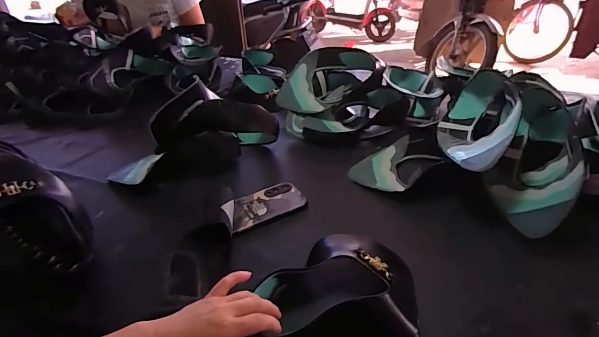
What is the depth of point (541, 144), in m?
0.551
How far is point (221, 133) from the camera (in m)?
0.716
